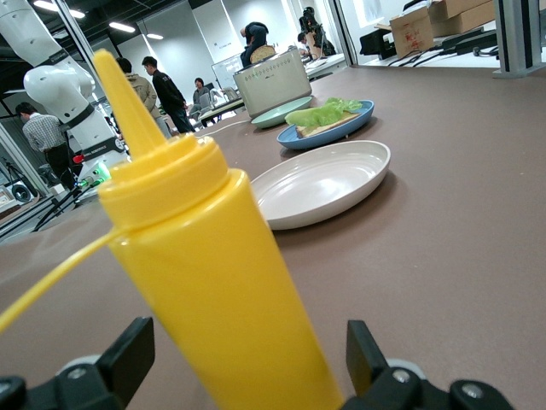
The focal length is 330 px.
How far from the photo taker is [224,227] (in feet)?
0.293

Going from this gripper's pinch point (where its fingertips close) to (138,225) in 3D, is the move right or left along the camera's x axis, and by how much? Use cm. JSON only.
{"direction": "left", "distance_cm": 2.4}

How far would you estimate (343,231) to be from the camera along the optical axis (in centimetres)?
31.2

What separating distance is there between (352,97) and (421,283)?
0.752 m

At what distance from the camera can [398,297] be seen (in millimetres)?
214

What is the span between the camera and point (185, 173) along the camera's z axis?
8.5 cm

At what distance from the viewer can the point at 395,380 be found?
0.101 m

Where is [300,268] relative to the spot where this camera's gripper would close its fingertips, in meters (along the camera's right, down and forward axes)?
(0.033, -0.006, 0.121)

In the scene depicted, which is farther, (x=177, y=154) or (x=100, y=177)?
(x=100, y=177)

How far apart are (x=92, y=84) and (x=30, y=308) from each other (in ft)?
2.975

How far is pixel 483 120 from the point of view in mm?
419

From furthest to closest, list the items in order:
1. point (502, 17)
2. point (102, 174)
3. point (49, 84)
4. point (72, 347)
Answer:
point (102, 174), point (49, 84), point (502, 17), point (72, 347)

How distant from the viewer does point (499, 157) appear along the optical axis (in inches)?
12.59

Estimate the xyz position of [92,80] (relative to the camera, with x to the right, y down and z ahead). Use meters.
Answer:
(-0.624, -0.429, 1.117)

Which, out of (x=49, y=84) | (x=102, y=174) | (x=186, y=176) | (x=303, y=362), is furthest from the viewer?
(x=102, y=174)

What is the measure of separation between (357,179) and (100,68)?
0.331m

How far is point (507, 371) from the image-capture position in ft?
0.493

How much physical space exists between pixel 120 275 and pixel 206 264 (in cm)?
38.9

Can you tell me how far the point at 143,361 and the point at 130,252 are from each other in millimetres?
77

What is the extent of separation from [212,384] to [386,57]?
1.628 meters

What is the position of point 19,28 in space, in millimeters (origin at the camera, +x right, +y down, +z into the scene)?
(-716, -497, 918)

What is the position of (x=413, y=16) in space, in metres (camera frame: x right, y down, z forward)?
(0.504, -0.692, 1.192)

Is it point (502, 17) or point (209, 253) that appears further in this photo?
point (502, 17)

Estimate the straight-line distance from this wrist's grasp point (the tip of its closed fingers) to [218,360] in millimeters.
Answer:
63

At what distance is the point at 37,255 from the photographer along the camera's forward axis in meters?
0.682

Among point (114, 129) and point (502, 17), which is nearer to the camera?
point (502, 17)

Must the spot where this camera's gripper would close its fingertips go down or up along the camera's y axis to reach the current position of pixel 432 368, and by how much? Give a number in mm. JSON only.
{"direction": "down", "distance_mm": 22}
